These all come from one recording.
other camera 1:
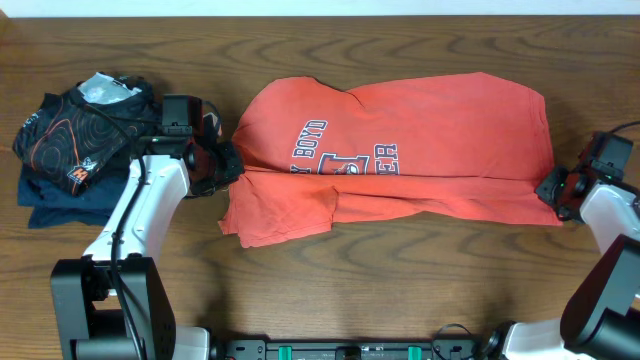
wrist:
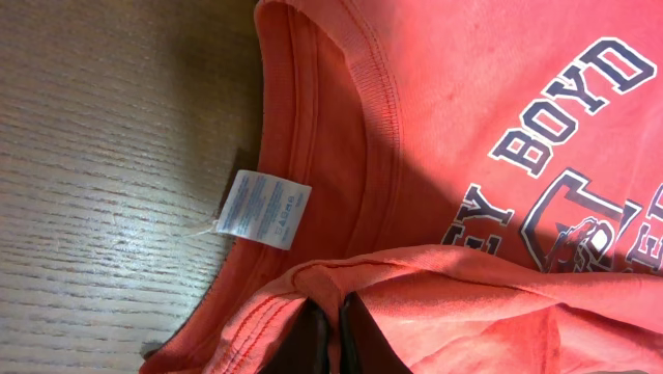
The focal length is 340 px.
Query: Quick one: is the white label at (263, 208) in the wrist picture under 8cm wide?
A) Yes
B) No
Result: A) Yes
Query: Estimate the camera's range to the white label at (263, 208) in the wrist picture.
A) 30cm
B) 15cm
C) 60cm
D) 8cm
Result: B) 15cm
